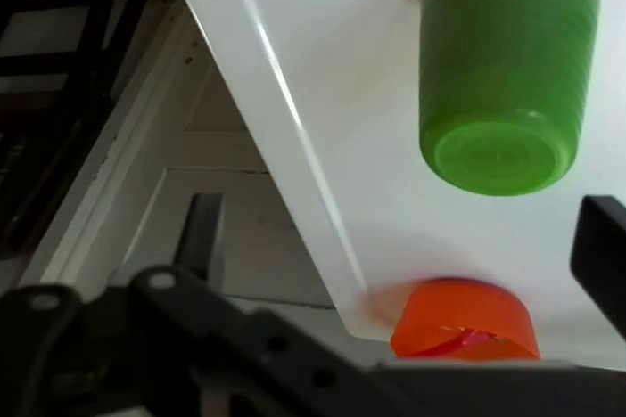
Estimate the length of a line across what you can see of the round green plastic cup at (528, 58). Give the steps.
Physical size ≈ 6.5 cm
Edges: (419, 46), (591, 65)
Size in the image = √((591 − 419)² + (65 − 46)²) = 173 px
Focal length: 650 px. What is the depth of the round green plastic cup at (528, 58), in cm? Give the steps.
Distance from the camera = focal length × physical size ÷ size in the image = 650 × 6.5 ÷ 173 = 24.4 cm
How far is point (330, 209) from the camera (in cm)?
49.4
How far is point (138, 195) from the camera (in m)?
1.234
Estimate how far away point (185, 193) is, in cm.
120.8
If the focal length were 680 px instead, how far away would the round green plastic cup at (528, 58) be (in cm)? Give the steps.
Distance from the camera = focal length × physical size ÷ size in the image = 680 × 6.5 ÷ 173 = 25.5 cm
